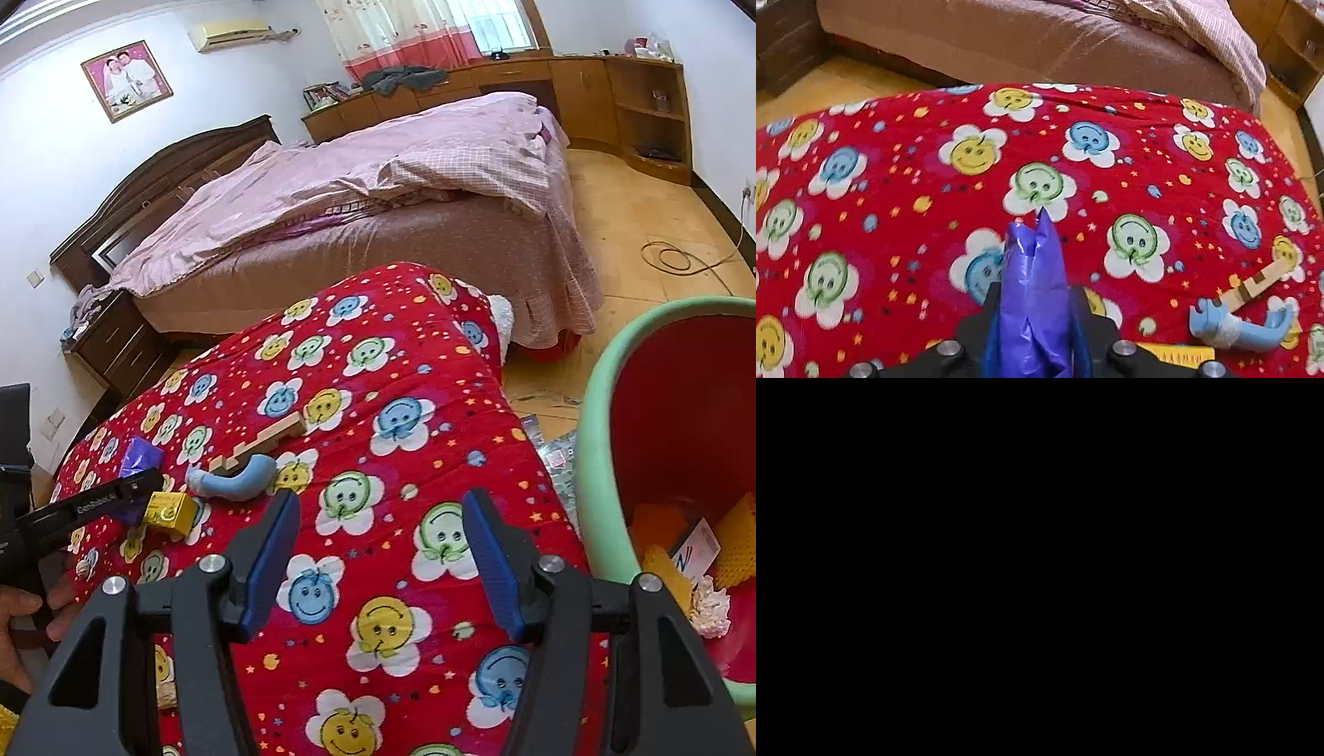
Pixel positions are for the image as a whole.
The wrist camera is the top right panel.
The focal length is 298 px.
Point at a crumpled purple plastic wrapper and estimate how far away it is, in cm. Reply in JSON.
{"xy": [1036, 306], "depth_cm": 9.7}
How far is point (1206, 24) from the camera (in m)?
0.49
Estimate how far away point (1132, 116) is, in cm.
20.5
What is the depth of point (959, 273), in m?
0.13
